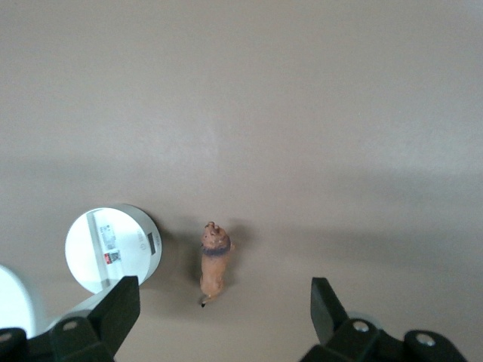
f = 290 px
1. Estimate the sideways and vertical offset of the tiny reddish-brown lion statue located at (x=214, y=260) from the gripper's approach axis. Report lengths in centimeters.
2 cm left / 4 cm down.
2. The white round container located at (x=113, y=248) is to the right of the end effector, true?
No.
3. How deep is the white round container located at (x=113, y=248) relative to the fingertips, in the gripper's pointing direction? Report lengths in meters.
0.20 m.
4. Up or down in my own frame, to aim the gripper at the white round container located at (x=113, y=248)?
Down.
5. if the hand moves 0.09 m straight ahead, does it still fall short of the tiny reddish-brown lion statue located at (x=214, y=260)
Yes.
